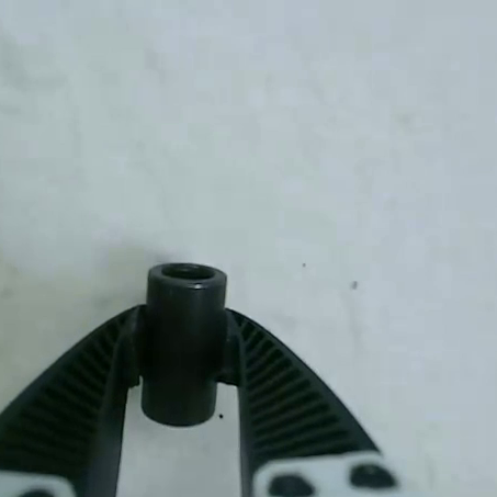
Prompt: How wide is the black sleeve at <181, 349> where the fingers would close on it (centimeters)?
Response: 2.2 cm or so.

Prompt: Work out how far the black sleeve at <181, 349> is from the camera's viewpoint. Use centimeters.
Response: I'd say 11.8 cm.

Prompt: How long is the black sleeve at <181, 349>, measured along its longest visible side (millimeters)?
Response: I'd say 41 mm.

